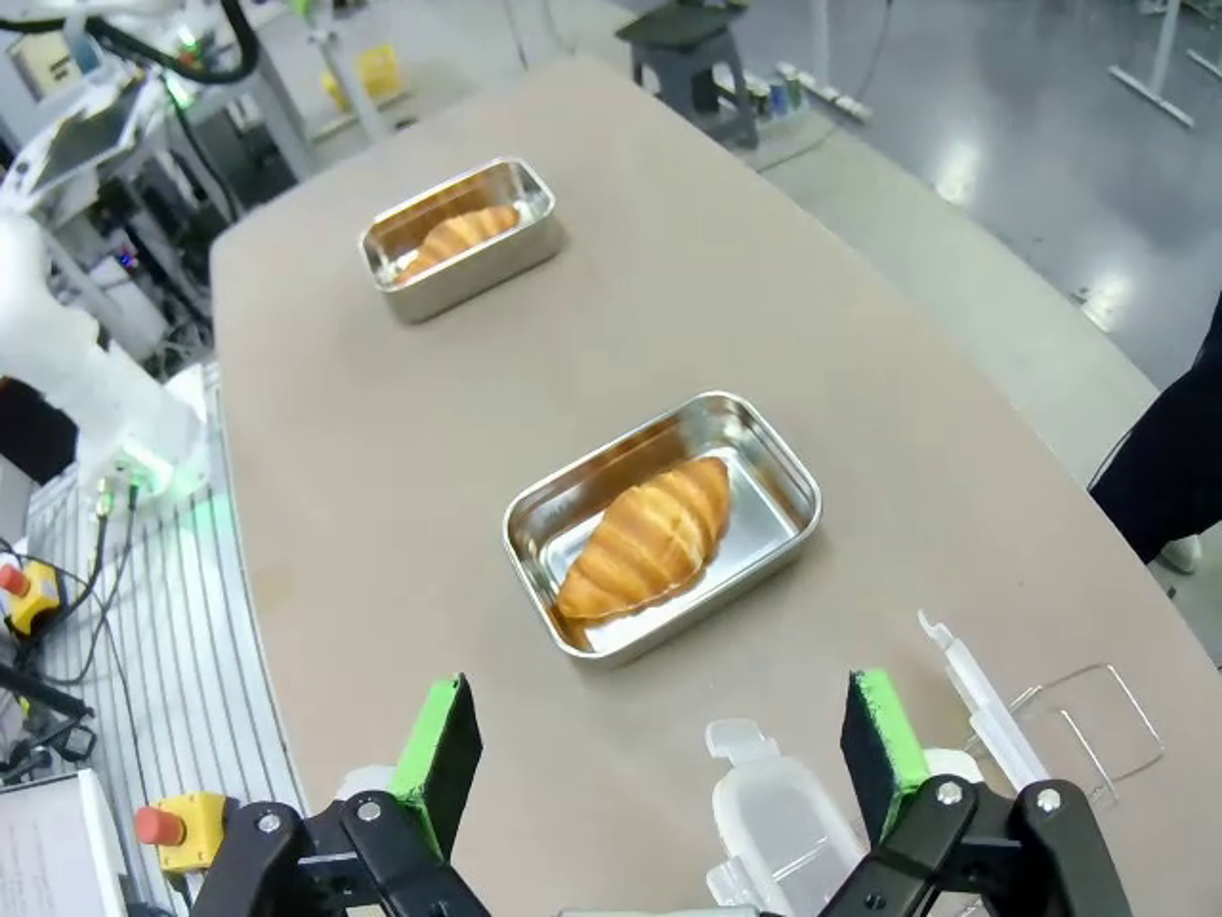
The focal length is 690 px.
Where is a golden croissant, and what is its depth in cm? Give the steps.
Position in the image: (655, 539)
Edge pixels: (562, 585), (727, 502)
Apparent size = sqrt((727 - 562)^2 + (585 - 502)^2) = 185 px
Actual size: about 12.1 cm
Distance from the camera = focal length * actual size / apparent size = 690 * 12.1 / 185 = 45.1 cm
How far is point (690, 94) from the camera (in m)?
1.94
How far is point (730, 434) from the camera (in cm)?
48.4
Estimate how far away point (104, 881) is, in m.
0.48
